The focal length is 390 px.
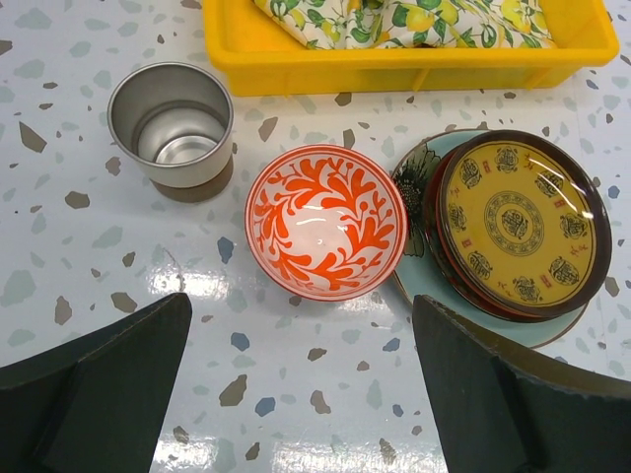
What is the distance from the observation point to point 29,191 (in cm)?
29.9

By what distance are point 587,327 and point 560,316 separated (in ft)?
0.168

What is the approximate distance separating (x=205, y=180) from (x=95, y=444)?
0.211 meters

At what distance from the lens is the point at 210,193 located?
303mm

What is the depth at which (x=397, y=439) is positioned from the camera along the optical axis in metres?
0.290

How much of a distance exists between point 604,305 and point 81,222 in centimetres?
45.6

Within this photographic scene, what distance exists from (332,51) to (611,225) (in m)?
0.314

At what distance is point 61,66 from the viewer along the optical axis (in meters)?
0.331

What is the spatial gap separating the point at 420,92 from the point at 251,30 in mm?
174

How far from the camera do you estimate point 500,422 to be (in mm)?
77

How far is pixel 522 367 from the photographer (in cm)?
7.9

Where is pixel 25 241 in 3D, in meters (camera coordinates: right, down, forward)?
(-0.225, 0.002, 0.289)

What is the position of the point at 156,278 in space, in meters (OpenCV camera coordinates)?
(-0.128, 0.030, 0.296)

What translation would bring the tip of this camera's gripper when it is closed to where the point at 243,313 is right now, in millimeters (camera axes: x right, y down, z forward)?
(-53, 33, 150)

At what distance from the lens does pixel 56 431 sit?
0.239 feet

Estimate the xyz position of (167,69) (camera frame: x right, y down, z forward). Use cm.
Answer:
(-10.4, -11.5, 25.7)

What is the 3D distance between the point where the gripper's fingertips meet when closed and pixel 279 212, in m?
0.161

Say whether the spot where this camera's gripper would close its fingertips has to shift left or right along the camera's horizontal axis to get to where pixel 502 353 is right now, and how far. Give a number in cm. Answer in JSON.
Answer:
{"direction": "right", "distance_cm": 5.0}

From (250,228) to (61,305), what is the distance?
0.156m

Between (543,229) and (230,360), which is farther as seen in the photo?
(543,229)

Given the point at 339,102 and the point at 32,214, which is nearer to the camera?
the point at 32,214

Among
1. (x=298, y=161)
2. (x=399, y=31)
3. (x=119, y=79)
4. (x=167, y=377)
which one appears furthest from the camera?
(x=119, y=79)

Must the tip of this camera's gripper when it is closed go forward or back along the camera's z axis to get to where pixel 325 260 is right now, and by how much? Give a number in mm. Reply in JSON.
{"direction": "forward", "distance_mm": 155}

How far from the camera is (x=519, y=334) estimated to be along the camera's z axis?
0.305m

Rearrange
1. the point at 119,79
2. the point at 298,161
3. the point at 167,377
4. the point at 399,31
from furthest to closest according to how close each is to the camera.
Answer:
the point at 119,79 → the point at 399,31 → the point at 298,161 → the point at 167,377

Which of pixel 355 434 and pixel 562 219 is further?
pixel 562 219

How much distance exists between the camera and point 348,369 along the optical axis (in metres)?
0.299
